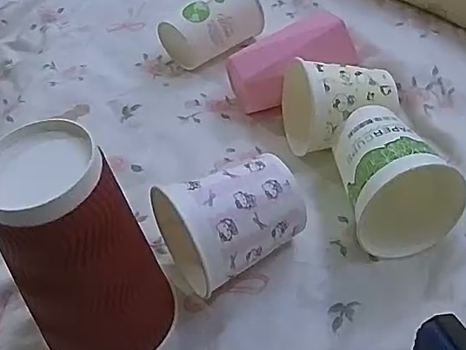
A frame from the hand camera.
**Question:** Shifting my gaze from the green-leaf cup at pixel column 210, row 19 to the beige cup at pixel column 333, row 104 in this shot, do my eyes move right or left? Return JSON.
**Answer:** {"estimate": "right"}

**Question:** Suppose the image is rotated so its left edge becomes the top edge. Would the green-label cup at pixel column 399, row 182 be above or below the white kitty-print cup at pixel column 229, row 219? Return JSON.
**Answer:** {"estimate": "below"}

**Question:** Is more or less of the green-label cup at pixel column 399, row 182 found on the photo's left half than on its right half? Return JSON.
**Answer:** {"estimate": "less"}

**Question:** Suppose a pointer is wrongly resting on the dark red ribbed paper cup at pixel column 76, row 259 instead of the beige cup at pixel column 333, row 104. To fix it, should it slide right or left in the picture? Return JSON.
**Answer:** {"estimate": "right"}

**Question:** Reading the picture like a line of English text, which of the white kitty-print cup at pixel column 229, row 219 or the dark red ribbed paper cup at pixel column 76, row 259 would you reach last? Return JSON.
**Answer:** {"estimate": "the white kitty-print cup"}

